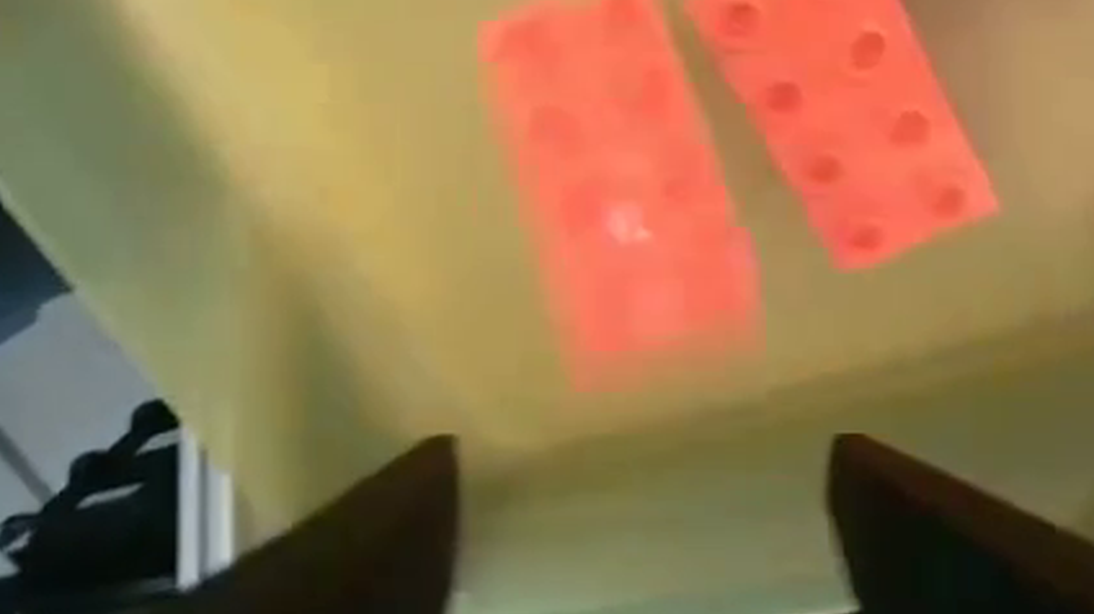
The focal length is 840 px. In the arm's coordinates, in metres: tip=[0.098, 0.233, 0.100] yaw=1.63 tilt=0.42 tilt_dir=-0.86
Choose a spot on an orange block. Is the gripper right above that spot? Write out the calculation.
Orange block: at (803, 24)
Going straight down, the gripper lands at: (752, 185)
Error right in the image ≈ 0.006 m
Error up in the image ≈ 0.035 m
Image right, in the arm's axes = (cos(yaw), sin(yaw)) = (cos(1.63), sin(1.63)) = (-0.059, 0.998)
Image up, in the arm's axes = (-sin(yaw), cos(yaw)) = (-0.998, -0.059)
Move = error right × image right + error up × image up = 0.006 × (-0.059, 0.998) + 0.035 × (-0.998, -0.059) = (-0.035, 0.004) m
Goal = tip + move = (0.098, 0.233) + (-0.035, 0.004) = (0.063, 0.237) m
Length of the move = √((-0.035)² + 0.004²) = 0.035 m
Lined up (within 0.02 m)? 0.035 ≥ 0.02, so no
